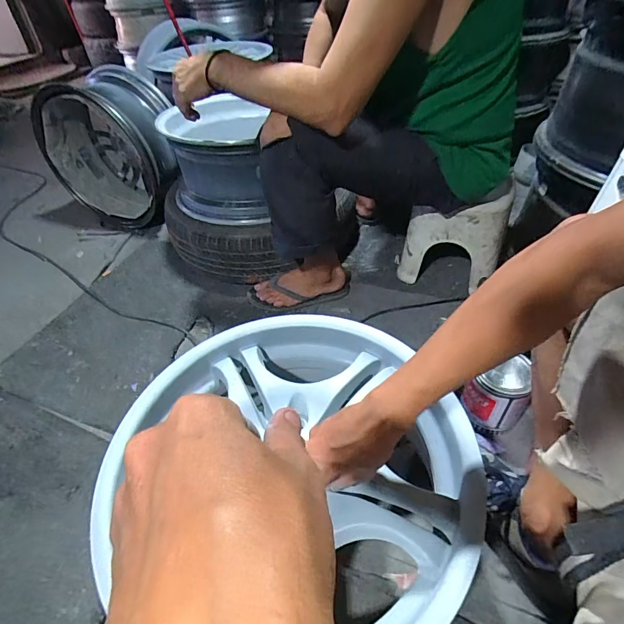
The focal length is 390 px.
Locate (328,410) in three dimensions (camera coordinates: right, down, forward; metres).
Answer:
(0.023, 0.140, 0.562)

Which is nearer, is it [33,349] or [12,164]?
[33,349]

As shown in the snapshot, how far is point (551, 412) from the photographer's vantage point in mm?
482

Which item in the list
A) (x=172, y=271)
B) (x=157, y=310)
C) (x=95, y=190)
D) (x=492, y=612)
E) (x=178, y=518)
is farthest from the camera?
(x=95, y=190)

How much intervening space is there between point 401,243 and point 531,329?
2.618ft

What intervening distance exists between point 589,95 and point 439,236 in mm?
389

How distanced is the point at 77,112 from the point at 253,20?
1.292 metres

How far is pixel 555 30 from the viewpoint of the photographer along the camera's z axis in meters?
1.137

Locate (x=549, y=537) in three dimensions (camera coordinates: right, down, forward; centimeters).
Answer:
(30.8, 29.2, 50.9)

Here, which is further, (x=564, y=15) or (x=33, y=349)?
(x=564, y=15)

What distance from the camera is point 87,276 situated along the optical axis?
43.26 inches

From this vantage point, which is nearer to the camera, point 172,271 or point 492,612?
point 492,612

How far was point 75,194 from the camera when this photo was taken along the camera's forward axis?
1.253 m

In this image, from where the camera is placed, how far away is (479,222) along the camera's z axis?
34.35 inches

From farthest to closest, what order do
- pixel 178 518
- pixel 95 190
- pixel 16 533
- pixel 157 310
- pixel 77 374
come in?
pixel 95 190
pixel 157 310
pixel 77 374
pixel 16 533
pixel 178 518

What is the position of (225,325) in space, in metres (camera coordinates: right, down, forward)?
(-0.213, 0.034, 0.963)

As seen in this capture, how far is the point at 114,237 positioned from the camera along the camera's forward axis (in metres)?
1.202

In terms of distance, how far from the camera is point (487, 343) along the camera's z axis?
360 millimetres

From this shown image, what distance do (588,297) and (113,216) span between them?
4.236ft

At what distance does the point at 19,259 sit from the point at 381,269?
1.104 metres

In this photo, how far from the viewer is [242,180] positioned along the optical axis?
906 mm

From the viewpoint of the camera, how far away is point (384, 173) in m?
0.723

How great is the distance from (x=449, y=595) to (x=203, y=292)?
2.821ft
